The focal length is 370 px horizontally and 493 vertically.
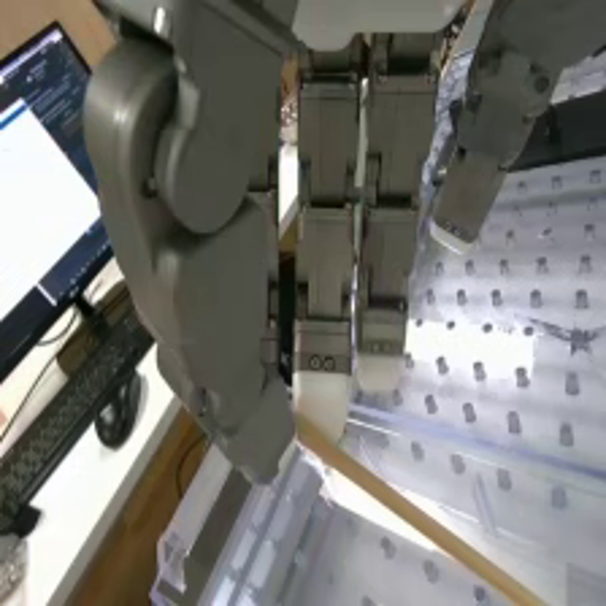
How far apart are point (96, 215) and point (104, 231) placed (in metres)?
0.029

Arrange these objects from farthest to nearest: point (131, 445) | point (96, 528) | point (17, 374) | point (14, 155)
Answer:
point (17, 374)
point (14, 155)
point (131, 445)
point (96, 528)

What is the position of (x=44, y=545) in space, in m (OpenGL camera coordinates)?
(-0.340, -0.238, -0.477)

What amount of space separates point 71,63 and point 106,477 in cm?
64.4

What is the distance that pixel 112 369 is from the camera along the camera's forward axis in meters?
0.634

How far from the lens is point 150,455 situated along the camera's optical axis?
0.502 metres

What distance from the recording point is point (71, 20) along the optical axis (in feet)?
6.697

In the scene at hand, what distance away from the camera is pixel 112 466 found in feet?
1.646

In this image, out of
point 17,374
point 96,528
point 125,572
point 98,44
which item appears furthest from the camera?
point 98,44

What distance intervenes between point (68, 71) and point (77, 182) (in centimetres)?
17.0

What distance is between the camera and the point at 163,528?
1407mm

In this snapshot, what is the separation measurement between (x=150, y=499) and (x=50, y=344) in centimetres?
85.6

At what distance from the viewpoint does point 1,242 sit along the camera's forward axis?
0.692m

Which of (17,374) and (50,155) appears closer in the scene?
(50,155)

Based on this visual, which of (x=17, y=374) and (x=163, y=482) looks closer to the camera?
(x=17, y=374)

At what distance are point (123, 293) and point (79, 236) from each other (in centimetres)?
12.2

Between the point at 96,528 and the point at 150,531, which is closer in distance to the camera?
the point at 96,528

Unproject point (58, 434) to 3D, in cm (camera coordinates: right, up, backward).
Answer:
(-40.7, -16.3, -60.1)

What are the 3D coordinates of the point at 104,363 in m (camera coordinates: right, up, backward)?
(-0.365, -0.084, -0.663)

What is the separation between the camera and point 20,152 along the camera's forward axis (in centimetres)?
70.8

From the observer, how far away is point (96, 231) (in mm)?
781

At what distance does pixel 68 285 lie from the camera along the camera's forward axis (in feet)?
2.475

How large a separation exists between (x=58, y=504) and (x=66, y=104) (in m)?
0.588
